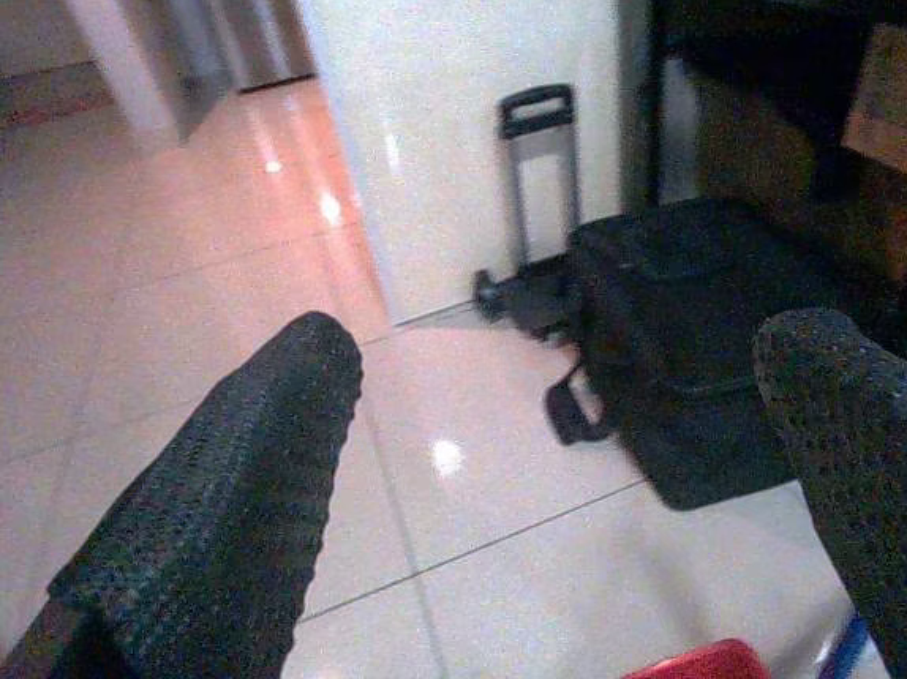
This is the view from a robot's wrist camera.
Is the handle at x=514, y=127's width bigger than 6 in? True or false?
false

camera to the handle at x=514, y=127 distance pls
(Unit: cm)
114.7

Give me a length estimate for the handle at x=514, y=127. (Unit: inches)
5.4

